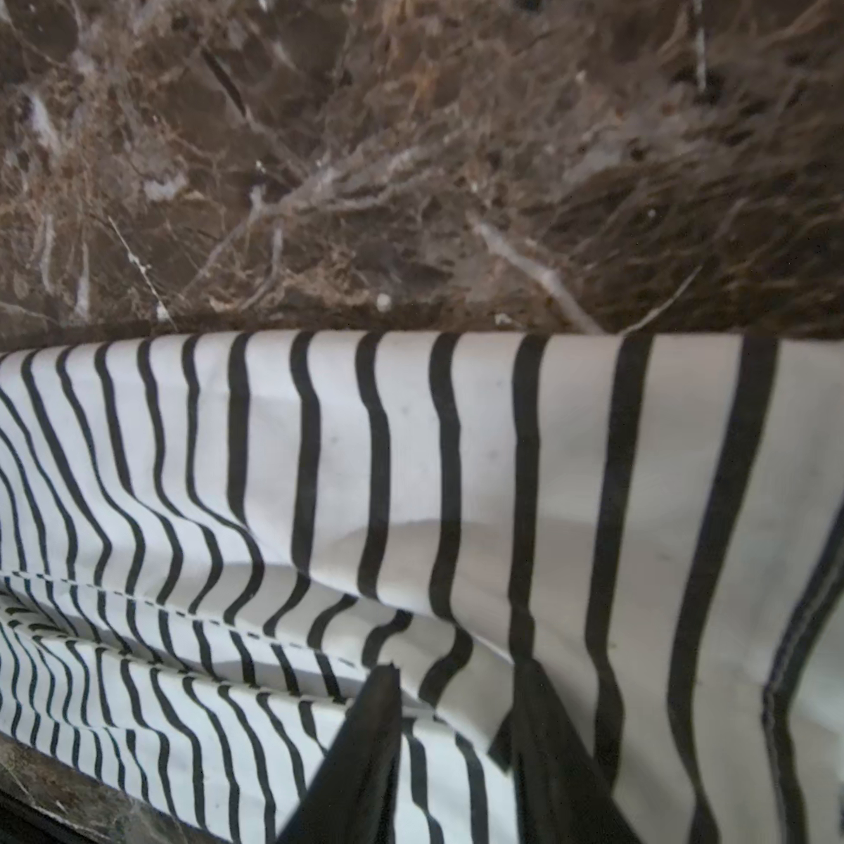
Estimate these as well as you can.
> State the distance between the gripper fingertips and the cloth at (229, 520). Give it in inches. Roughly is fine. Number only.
3
